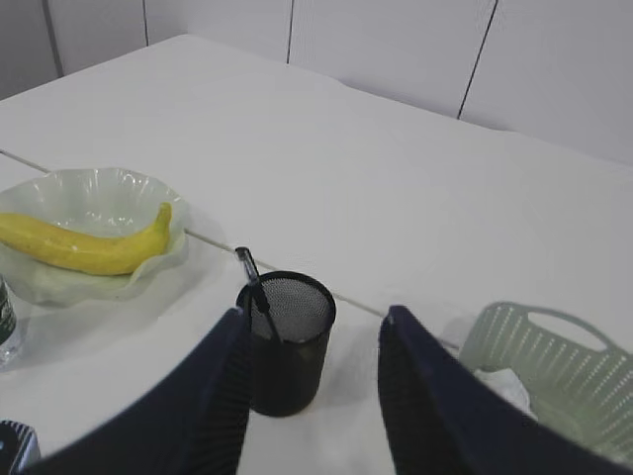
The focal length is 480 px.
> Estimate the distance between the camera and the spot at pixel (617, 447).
39.9 cm
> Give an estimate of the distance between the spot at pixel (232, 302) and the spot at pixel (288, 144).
36.8 cm
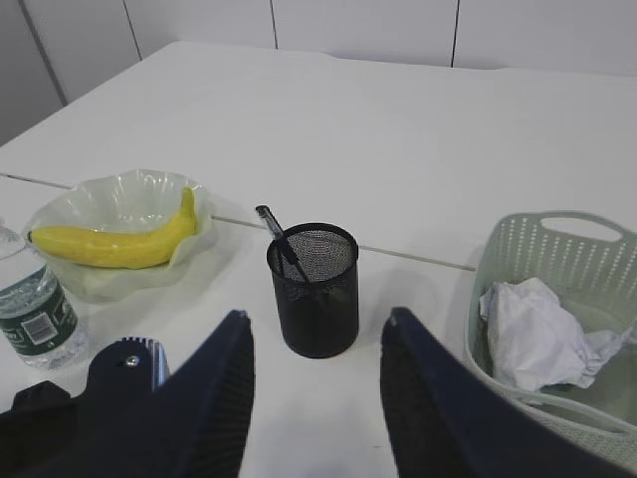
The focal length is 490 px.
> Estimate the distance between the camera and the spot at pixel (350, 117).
86.0 cm
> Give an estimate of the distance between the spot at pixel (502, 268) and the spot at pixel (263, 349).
25.4 cm
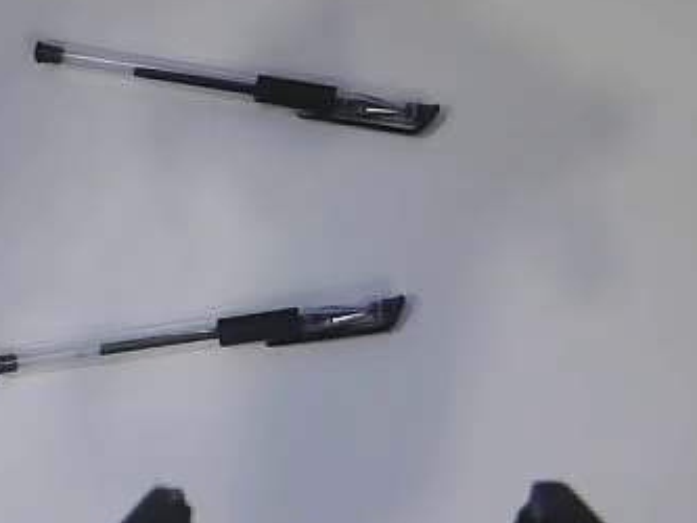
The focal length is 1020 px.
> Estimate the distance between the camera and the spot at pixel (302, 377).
37.3 cm
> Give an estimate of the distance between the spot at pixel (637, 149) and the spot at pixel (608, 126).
1.4 cm
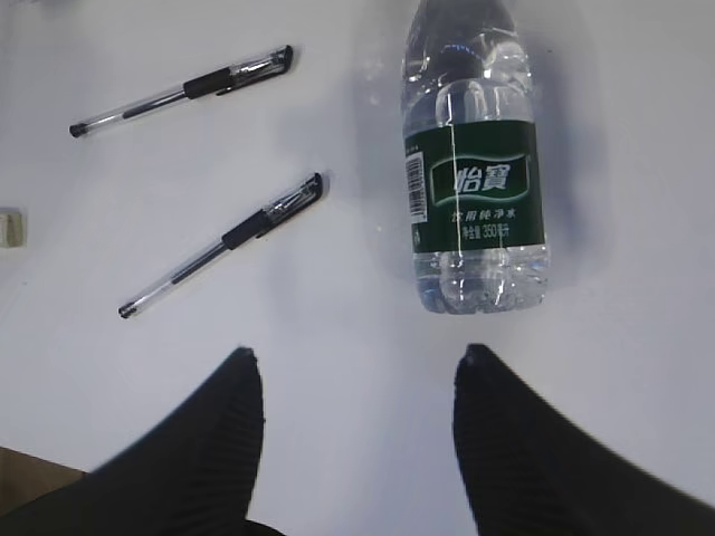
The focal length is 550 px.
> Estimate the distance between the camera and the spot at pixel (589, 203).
27.0 cm
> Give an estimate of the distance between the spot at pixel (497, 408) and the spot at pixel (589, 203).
20.6 cm
